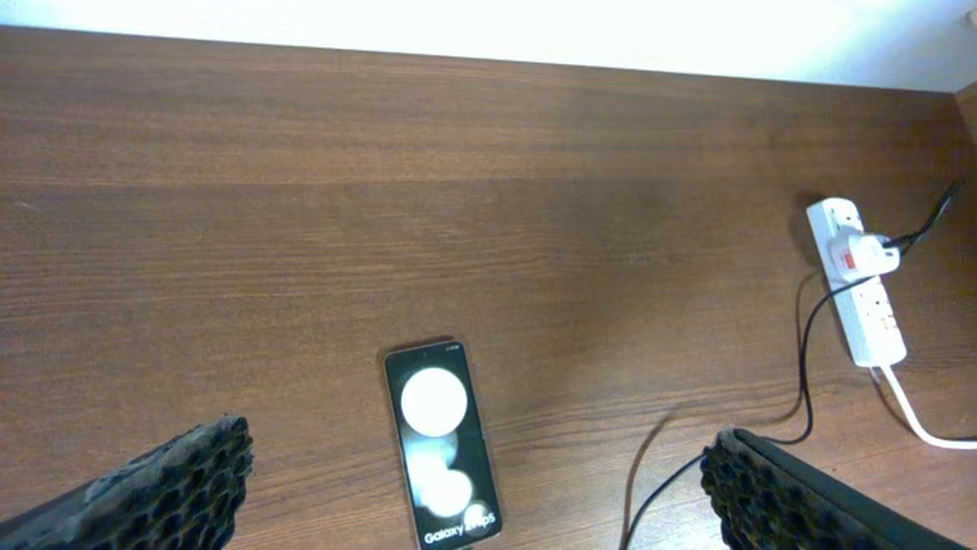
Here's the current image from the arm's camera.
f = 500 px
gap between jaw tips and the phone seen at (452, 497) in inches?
~13.7 inches

